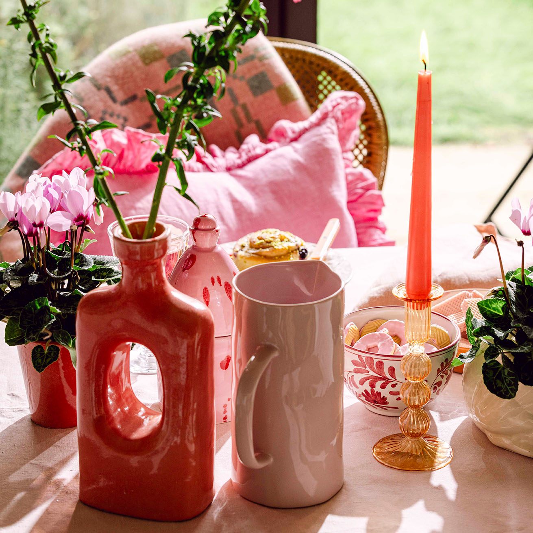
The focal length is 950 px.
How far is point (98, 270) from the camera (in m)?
0.964
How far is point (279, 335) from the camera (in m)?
0.815
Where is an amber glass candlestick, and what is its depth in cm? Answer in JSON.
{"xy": [415, 397], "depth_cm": 90.5}
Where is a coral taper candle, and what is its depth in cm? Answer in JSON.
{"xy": [420, 189], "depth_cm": 84.3}
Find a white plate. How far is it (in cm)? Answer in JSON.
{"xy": [329, 260], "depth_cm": 137.5}
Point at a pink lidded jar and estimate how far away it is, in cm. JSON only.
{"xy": [216, 294], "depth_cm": 96.1}
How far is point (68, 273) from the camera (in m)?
0.937
